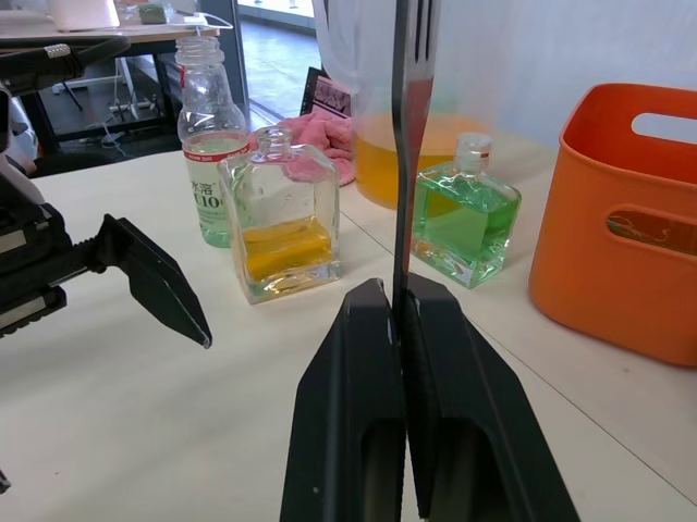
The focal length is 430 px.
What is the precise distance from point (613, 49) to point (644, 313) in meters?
0.571

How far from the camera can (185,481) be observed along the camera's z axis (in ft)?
0.793

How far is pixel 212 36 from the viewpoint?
364 mm

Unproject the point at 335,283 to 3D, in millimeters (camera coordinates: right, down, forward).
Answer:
(-9, 24, 394)

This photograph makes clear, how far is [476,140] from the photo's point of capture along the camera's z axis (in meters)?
0.362

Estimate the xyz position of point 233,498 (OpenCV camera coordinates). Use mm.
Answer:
(-62, 134, 235)

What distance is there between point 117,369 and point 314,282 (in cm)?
16.9

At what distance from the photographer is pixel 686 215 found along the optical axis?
258 mm

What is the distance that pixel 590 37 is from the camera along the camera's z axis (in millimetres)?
695

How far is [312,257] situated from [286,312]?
0.172 feet

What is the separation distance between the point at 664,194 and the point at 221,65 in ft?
1.157

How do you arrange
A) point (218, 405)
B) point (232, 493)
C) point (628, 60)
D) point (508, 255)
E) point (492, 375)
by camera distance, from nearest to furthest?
1. point (492, 375)
2. point (232, 493)
3. point (218, 405)
4. point (508, 255)
5. point (628, 60)

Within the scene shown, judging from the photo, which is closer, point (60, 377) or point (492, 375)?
point (492, 375)

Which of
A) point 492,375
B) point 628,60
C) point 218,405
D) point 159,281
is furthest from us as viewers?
point 628,60

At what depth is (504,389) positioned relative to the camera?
0.065 metres

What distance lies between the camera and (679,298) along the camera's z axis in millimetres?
283

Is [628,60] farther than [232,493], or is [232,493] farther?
[628,60]

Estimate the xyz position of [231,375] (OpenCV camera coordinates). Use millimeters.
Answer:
(-82, 85, 305)

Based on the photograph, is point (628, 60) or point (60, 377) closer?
point (60, 377)

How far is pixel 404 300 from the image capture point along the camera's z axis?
8.3 centimetres

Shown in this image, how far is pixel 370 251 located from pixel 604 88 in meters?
0.293

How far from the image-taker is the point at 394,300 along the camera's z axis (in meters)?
0.085

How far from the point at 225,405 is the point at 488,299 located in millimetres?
236
